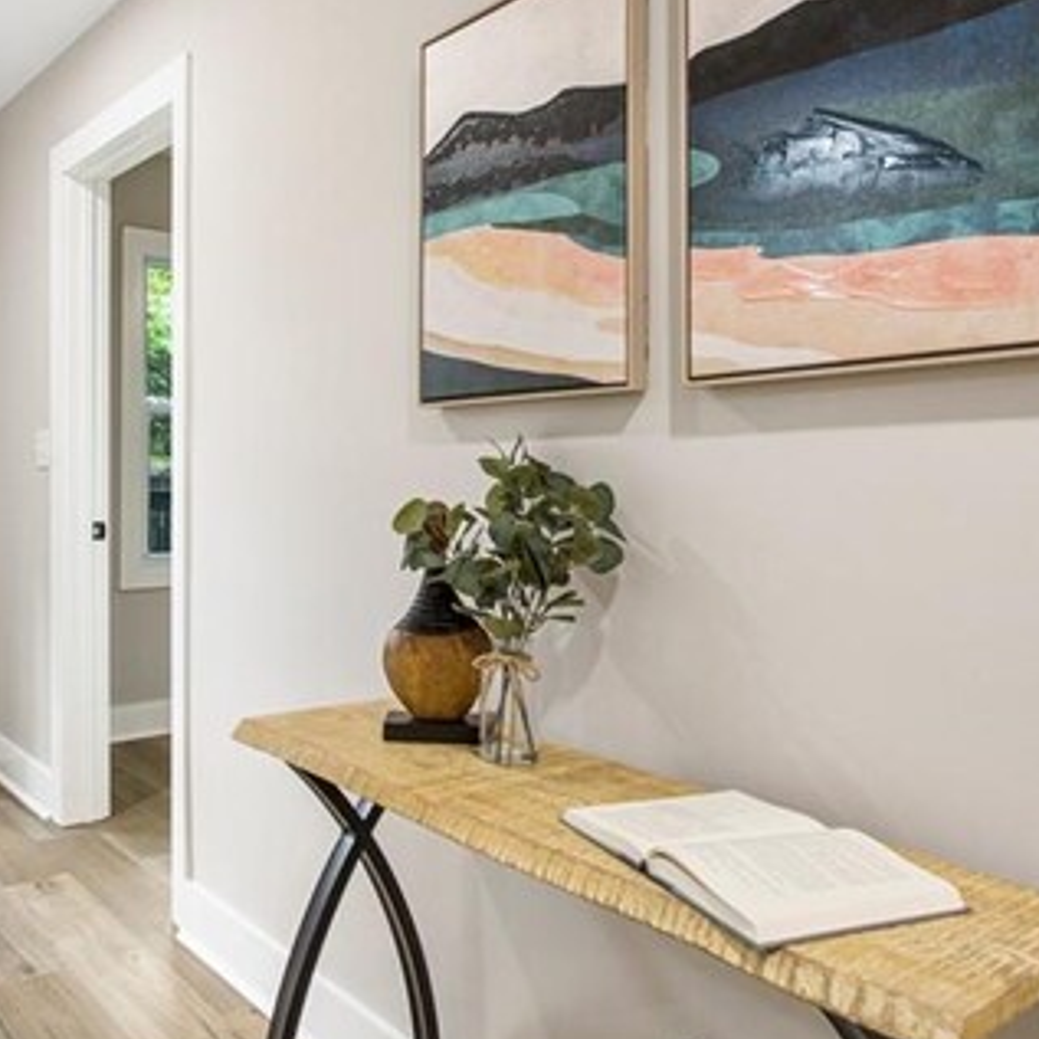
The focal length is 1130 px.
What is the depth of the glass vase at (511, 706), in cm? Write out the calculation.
Edges: (504, 647), (509, 766)
Actual size: about 16.3 cm
Apparent size = sqrt((509 - 504)^2 + (766 - 647)^2) = 119 px
Distance from the camera = focal length * actual size / apparent size = 1130 * 16.3 / 119 = 154.8 cm
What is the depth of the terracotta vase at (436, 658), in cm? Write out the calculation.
Edges: (434, 575), (434, 722)
Actual size: about 21.4 cm
Apparent size = 722 - 575 = 147 px
Distance from the camera = focal length * actual size / apparent size = 1130 * 21.4 / 147 = 164.5 cm
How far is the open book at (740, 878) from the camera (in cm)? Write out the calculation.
Edges: (568, 807), (918, 921)
Actual size: about 34.7 cm
Apparent size = sqrt((918 - 568)^2 + (921 - 807)^2) = 368 px
Distance from the camera = focal length * actual size / apparent size = 1130 * 34.7 / 368 = 106.6 cm
